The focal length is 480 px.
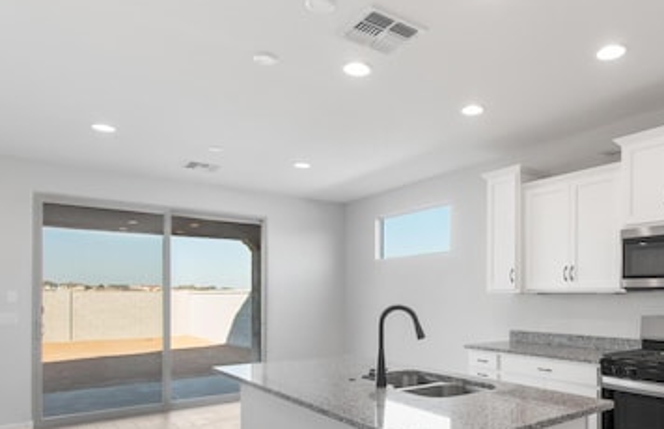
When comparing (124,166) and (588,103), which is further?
(124,166)

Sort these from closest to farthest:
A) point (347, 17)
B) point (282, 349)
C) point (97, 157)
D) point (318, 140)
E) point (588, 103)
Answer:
1. point (347, 17)
2. point (588, 103)
3. point (318, 140)
4. point (97, 157)
5. point (282, 349)

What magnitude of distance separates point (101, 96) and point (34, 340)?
3042 millimetres

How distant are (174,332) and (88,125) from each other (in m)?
2.68

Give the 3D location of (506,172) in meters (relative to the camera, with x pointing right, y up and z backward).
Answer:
(1.56, 0.37, -4.15)

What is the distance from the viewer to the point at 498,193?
423 cm

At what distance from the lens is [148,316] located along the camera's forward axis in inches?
239

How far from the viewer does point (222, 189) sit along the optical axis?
6622 mm

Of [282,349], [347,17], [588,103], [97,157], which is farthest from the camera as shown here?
[282,349]

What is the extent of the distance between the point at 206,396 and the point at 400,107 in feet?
14.8

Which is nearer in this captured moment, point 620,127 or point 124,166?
point 620,127

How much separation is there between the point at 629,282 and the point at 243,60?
2873 millimetres

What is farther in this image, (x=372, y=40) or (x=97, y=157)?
(x=97, y=157)

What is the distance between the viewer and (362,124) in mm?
4055

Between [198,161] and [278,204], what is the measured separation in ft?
5.76

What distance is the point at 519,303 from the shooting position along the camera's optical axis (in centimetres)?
433

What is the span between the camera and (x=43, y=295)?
5610 mm

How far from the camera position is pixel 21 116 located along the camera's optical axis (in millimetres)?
4335

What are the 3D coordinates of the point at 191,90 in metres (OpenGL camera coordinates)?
(-0.89, 0.80, -3.60)

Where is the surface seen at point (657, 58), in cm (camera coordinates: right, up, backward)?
(189, 91, -264)

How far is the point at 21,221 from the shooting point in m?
5.57

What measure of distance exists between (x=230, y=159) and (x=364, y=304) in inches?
110

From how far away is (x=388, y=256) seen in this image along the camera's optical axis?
6.46m
